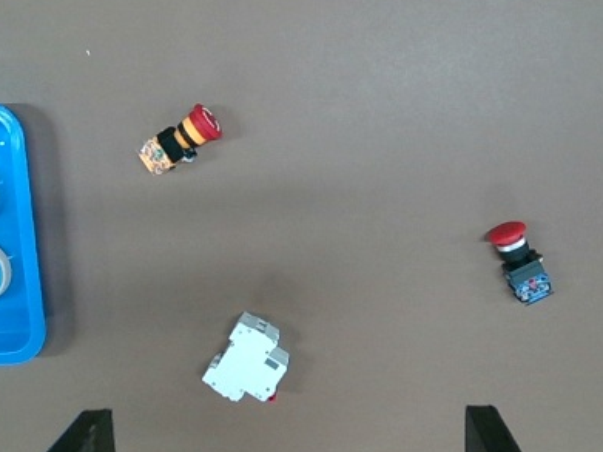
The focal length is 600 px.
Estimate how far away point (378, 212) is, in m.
0.60
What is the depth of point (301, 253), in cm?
61.2
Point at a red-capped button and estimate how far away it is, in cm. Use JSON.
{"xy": [508, 233], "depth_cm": 57.2}
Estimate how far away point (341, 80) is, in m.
0.59
